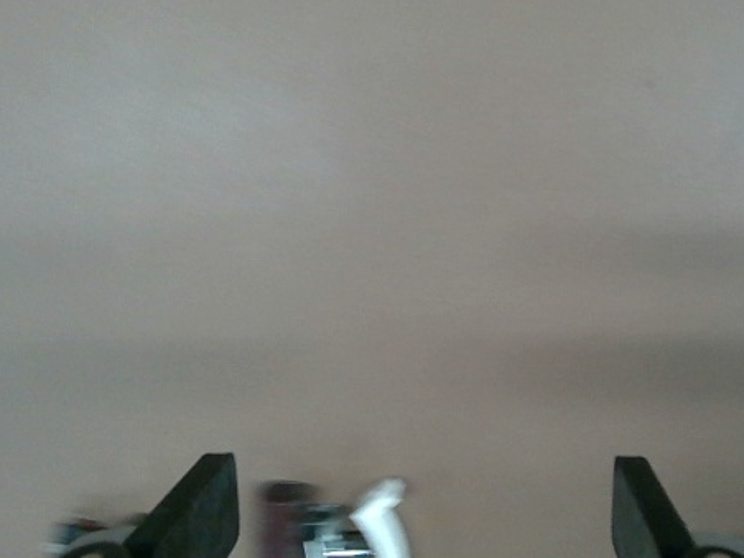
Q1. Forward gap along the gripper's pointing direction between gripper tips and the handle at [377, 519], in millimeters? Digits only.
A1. 233

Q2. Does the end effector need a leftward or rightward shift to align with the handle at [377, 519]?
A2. left

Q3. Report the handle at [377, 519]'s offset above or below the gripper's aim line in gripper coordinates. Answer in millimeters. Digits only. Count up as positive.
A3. -131

